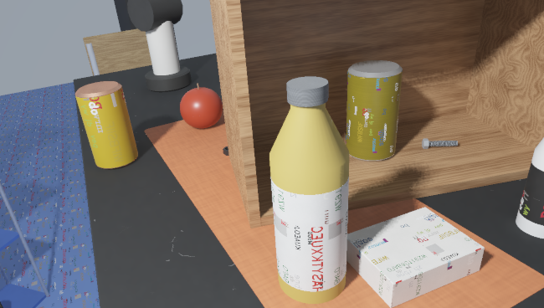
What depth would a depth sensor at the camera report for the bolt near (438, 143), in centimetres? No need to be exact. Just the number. 57
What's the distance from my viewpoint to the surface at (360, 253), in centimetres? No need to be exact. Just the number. 37
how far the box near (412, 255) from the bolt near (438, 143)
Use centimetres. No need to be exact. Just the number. 25
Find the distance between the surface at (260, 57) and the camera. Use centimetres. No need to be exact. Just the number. 56
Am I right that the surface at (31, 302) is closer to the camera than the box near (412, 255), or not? no
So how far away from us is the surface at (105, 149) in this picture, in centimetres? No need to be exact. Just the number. 58
